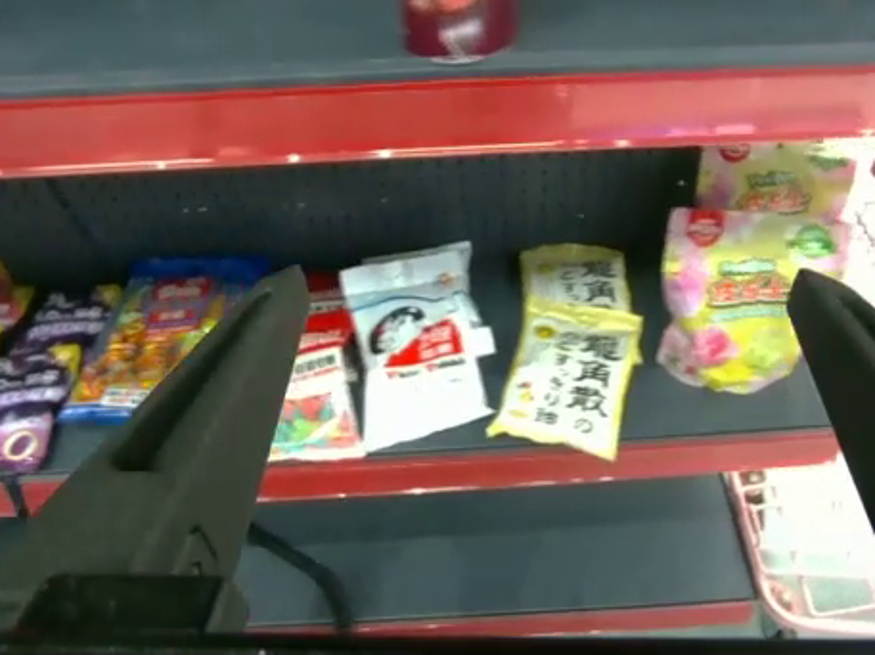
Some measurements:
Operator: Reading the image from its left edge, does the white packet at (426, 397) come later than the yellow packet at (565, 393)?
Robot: no
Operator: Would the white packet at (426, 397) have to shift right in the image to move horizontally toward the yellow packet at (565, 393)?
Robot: yes
